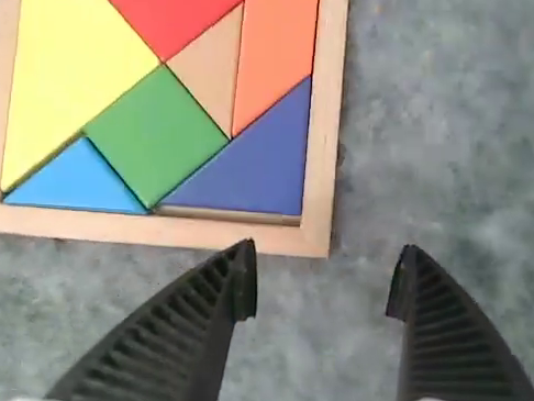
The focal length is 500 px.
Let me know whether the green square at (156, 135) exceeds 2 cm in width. Yes
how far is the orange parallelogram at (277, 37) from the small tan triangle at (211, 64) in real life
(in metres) 0.024 m
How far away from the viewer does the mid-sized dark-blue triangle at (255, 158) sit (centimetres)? 16.9 cm
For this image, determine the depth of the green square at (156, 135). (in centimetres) 16.8 cm
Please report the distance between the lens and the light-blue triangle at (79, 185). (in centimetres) 16.8 cm
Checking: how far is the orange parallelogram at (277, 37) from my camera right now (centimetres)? 17.2 cm
